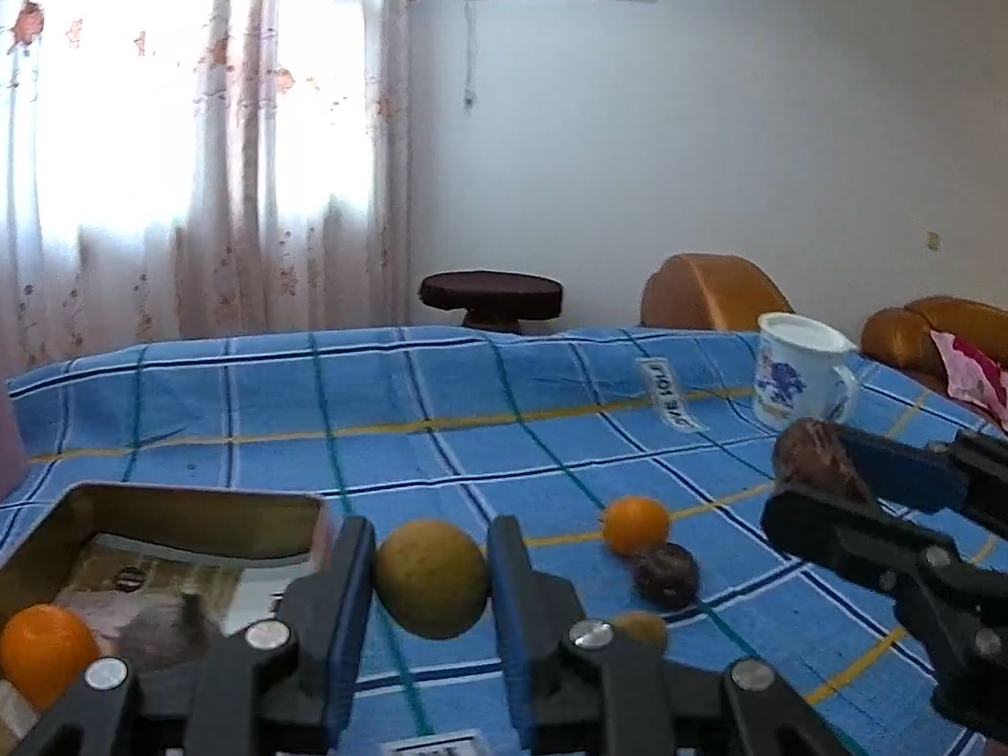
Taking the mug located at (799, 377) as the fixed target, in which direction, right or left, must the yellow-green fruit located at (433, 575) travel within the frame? right
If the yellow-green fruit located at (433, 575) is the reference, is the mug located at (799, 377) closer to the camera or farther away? farther
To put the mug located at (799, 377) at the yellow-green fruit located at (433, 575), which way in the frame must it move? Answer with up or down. down
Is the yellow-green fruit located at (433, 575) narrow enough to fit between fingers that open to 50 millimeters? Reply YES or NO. YES
